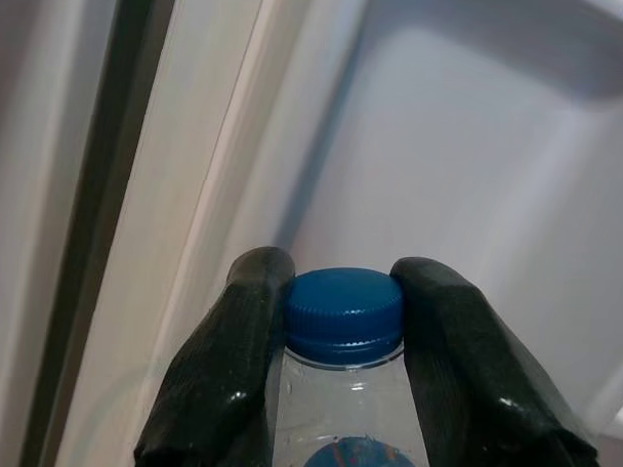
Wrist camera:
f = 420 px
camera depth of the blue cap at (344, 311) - 0.082 meters
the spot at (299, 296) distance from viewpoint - 0.089 meters
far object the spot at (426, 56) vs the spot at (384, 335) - The spot at (426, 56)
